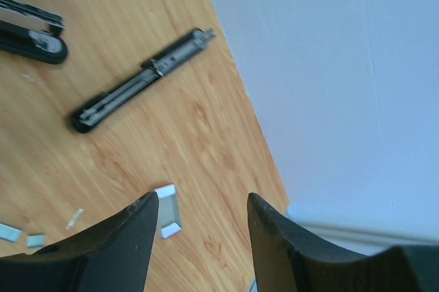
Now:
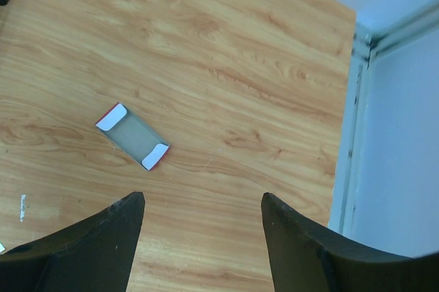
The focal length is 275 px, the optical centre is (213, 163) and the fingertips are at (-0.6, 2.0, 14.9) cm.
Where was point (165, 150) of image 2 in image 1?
[178, 230]
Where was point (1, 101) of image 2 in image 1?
[112, 136]
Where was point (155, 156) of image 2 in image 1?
[170, 230]
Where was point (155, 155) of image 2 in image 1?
[170, 230]
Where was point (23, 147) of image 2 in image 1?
[103, 175]
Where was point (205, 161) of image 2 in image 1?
[188, 249]
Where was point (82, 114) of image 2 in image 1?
[147, 175]
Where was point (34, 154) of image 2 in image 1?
[106, 184]
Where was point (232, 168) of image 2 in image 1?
[198, 263]
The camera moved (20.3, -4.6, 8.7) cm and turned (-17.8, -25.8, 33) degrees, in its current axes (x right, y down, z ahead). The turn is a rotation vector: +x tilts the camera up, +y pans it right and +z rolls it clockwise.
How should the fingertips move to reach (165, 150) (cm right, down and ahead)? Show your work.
Same point in image 1: (178, 230)
Lens distortion: small
Without the rotation = (178, 230) rotated by (17.8, 25.8, -33) degrees = (318, 120)
Disparity in x = 318 - 165 = 153 px
Pixels from centre = 318 - 213 = 105 px
Depth = (focal length × move right - pixels from centre × move ahead) / disparity = (275 × 20.3 - 105 × 8.7) / 153 = (5582.5 - 913.5) / 153 = 4669 / 153 = 30.5 cm
Right of the camera = (x - centre x) × depth / focal length = (165 - 213) × 30.5 / 275 = -5.3 cm
Down from the camera = (y - centre y) × depth / focal length = (150 - 163) × 30.5 / 275 = -1.4 cm
From the fingertips = (right, down, depth) - fingertips = (-5.3, -1.4, 30.5) - (-0.6, 2.0, 14.9) = (-4.7, -3.4, 15.6) cm
Between the fingers? no
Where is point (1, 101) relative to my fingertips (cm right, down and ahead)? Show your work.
Same point in image 1: (112, 136)
Lens distortion: small
Without the rotation = (112, 136) rotated by (17.8, 25.8, -33) degrees = (210, 78)
Disparity in x = 210 - 1 = 209 px
Pixels from centre = 210 - 213 = -3 px
Depth = (focal length × move right - pixels from centre × move ahead) / disparity = (275 × 20.3 - (-3) × 8.7) / 209 = (5582.5 - (-26.1)) / 209 = 5608.6 / 209 = 26.8 cm
Right of the camera ≈ -21.1 cm
Down from the camera ≈ -6.2 cm
From the fingertips = (right, down, depth) - fingertips = (-21.1, -6.2, 26.8) - (-0.6, 2.0, 14.9) = (-20.5, -8.2, 11.9) cm
Between the fingers? no
